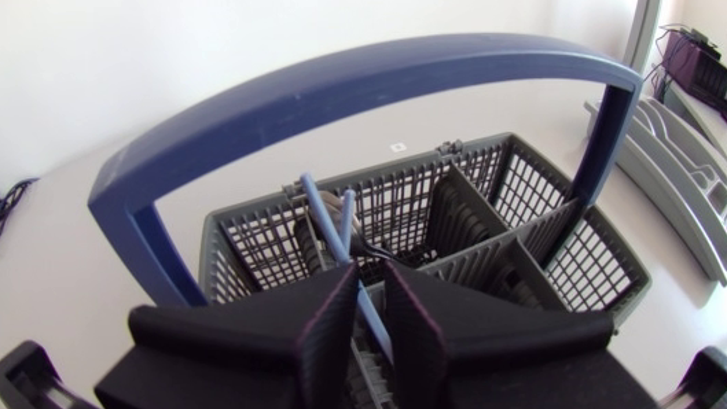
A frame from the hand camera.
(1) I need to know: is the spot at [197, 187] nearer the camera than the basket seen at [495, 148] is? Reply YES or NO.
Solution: NO.
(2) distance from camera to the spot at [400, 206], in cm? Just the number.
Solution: 21.3
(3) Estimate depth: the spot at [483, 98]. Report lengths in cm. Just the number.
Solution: 48.6
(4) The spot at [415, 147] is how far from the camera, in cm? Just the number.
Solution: 39.2
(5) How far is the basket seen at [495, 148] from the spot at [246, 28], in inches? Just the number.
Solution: 18.5
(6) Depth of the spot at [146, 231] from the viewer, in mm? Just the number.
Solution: 65
